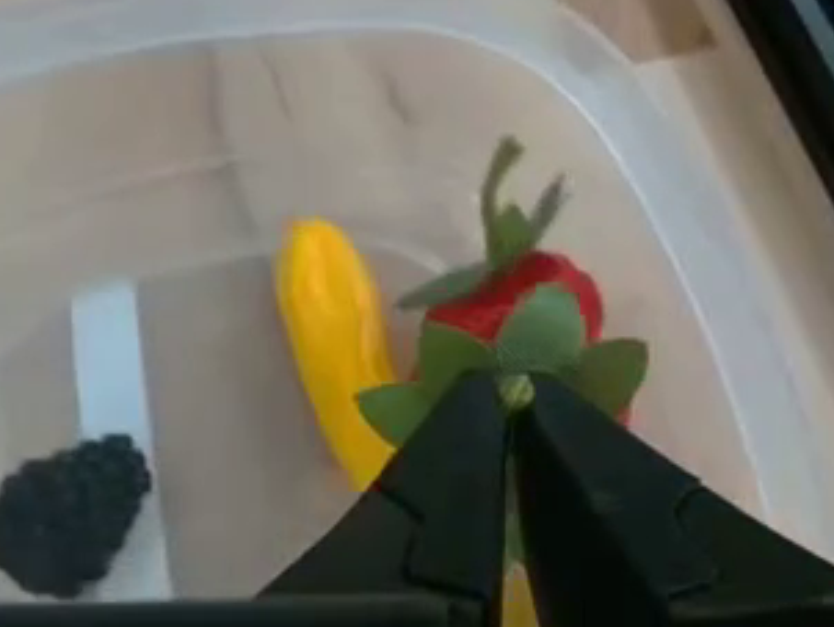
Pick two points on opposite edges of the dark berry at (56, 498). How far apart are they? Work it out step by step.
Actual span ≈ 2.1 cm
Edges: (18, 470), (123, 547)
Apparent span = sqrt((123 - 18)^2 + (547 - 470)^2) = 130 px
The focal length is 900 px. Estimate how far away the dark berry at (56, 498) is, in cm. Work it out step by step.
Depth = focal length * actual span / apparent span = 900 * 2.1 / 130 = 14.5 cm
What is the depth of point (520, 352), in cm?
11.9
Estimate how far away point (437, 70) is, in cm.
21.0
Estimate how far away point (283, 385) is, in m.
0.17
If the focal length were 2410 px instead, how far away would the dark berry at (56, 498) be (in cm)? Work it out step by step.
Depth = focal length * actual span / apparent span = 2410 * 2.1 / 130 = 38.9 cm
